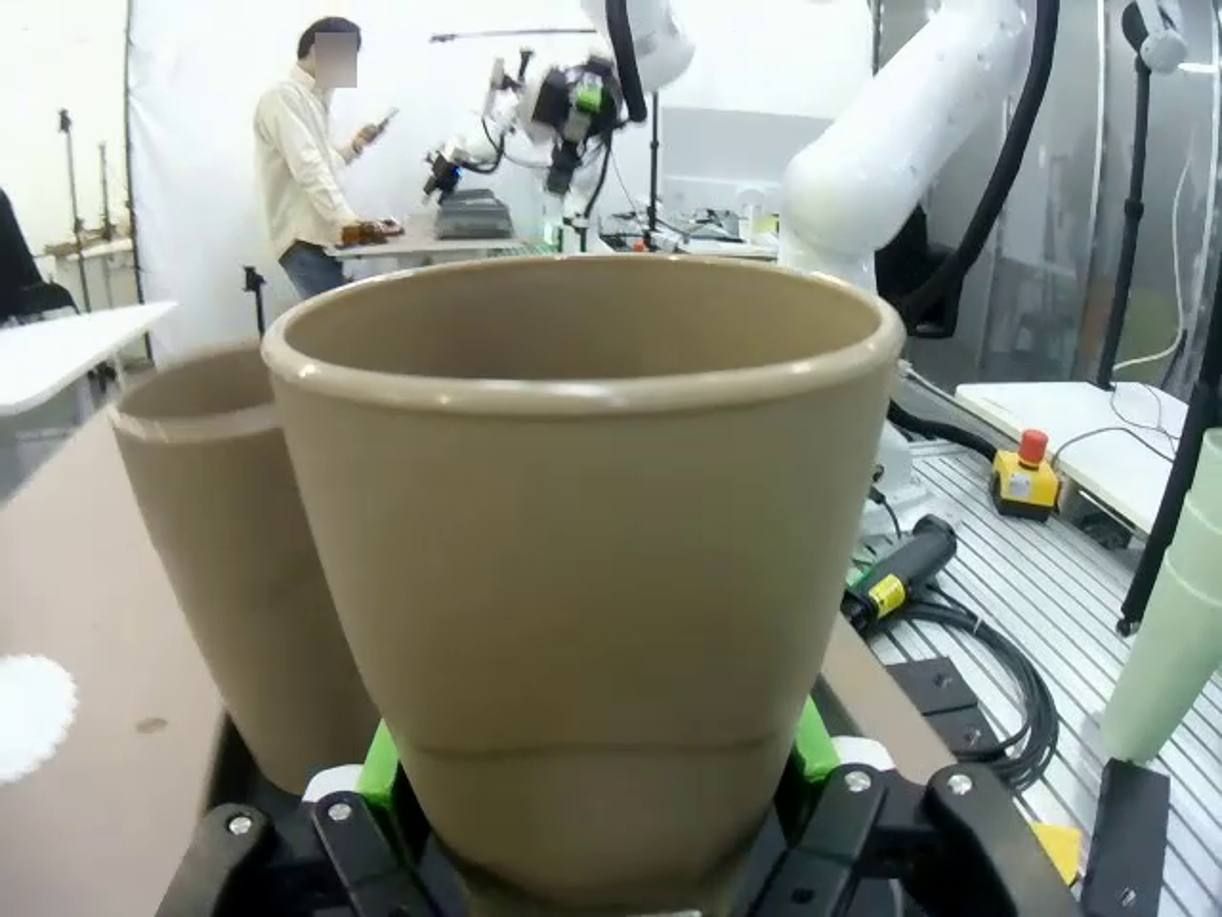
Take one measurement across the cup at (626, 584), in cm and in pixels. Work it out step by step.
Physical span ≈ 5.8 cm
Endpoints: (332, 588), (842, 582)
Span in the image = √((842 - 332)² + (588 - 582)²) = 510 px
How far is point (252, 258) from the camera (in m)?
2.409
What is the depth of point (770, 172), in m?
2.089
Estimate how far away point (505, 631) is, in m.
0.065
